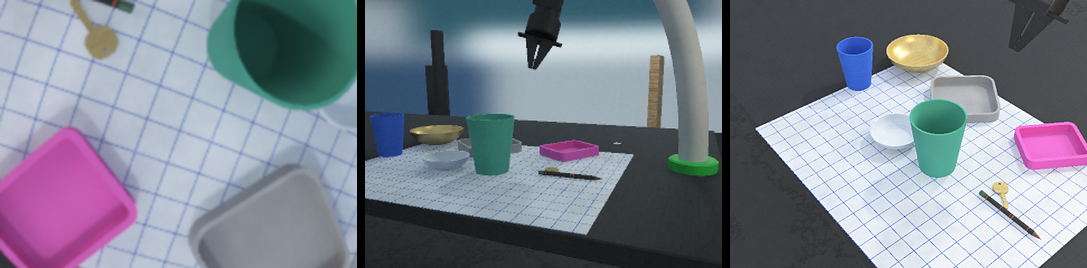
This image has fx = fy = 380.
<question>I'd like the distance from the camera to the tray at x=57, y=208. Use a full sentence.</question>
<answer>In this image, the depth of the tray at x=57, y=208 is roughly 30.2 centimetres.</answer>
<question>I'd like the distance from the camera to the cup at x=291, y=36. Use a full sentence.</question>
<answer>In this image, the depth of the cup at x=291, y=36 is roughly 29.1 centimetres.</answer>
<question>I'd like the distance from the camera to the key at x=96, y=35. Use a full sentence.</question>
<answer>In this image, the depth of the key at x=96, y=35 is roughly 28.9 centimetres.</answer>
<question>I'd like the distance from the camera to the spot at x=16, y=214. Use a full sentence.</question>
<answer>In this image, the depth of the spot at x=16, y=214 is roughly 29.6 centimetres.</answer>
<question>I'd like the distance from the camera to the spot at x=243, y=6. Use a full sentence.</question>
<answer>In this image, the depth of the spot at x=243, y=6 is roughly 28.6 centimetres.</answer>
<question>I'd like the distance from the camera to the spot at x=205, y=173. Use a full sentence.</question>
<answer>In this image, the depth of the spot at x=205, y=173 is roughly 32.2 centimetres.</answer>
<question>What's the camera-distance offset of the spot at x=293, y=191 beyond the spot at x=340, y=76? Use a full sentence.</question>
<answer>The depth offset of the spot at x=293, y=191 relative to the spot at x=340, y=76 is 10.7 centimetres.</answer>
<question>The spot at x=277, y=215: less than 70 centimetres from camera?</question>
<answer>Yes.</answer>
